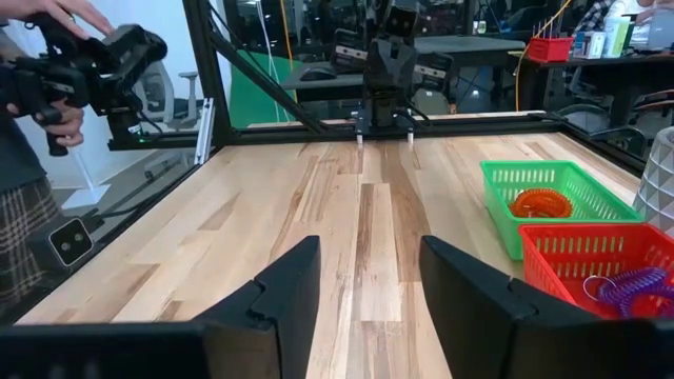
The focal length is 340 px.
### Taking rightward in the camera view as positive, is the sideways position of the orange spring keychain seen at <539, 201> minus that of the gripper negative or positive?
positive

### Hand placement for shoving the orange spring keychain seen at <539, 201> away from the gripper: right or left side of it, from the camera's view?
left

